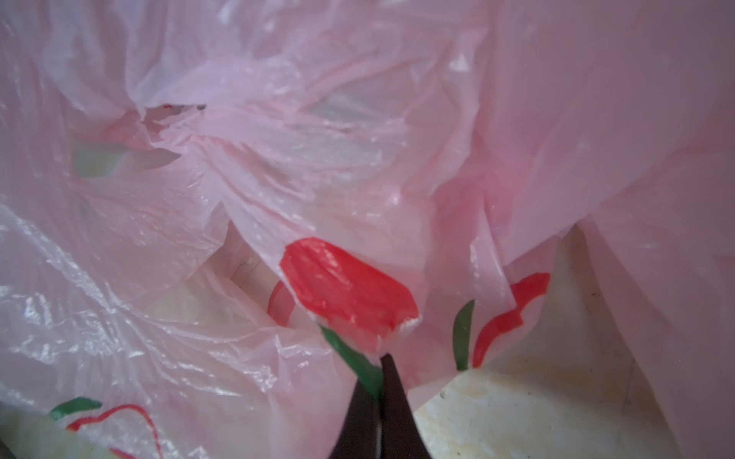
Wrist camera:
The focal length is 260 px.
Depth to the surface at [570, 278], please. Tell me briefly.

It's 14.2 cm away.

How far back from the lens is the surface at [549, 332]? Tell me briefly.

About 14.1 cm.

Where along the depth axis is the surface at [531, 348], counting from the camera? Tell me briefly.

14.3 cm.

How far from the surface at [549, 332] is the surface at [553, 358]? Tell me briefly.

approx 1.2 cm

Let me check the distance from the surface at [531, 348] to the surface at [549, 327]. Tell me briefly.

Around 1.4 cm.

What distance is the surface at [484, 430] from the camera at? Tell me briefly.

14.2 cm or so.

